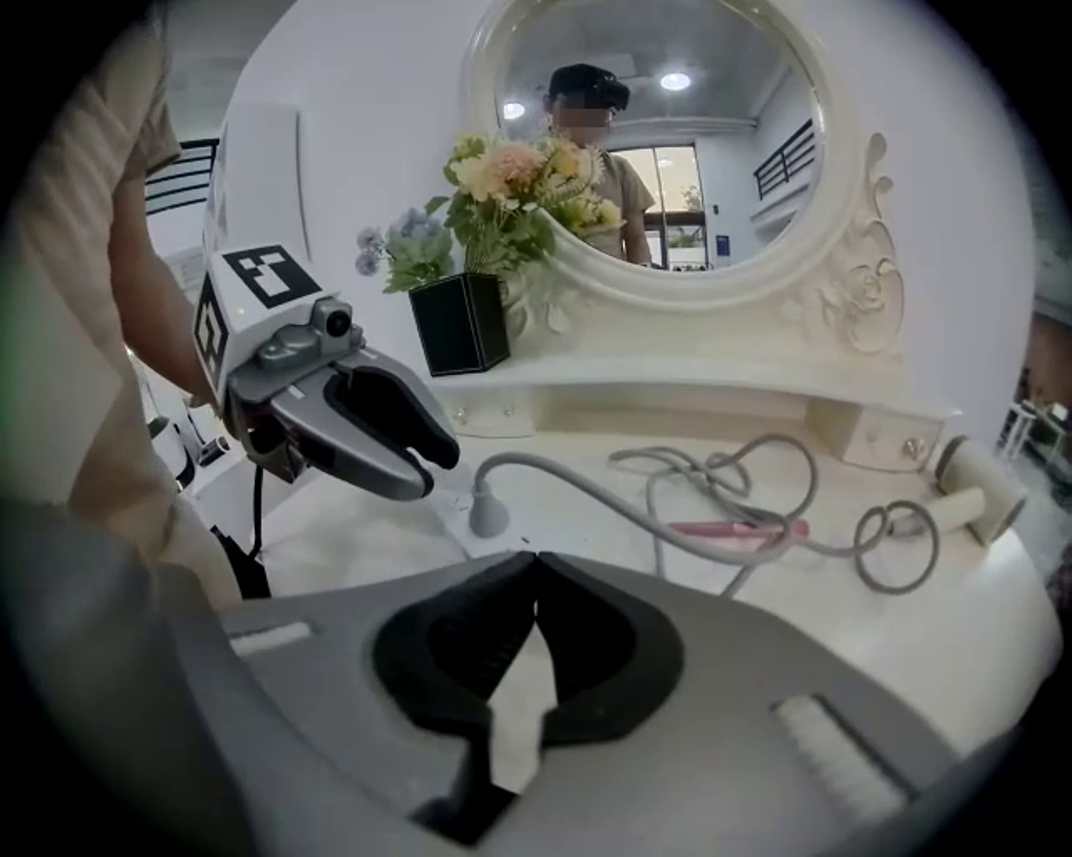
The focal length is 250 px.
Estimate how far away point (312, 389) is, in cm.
12.2
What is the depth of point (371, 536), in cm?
21.9
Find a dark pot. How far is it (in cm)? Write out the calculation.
Position in the image: (456, 310)
Opposite edges: (450, 276), (474, 372)
Size in pixels = √((474 − 450)² + (372 − 276)²) = 99 px
Physical size ≈ 12.1 cm
Distance = focal length × physical size ÷ size in pixels = 250 × 12.1 ÷ 99 = 30.6 cm
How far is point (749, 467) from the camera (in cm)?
21.6
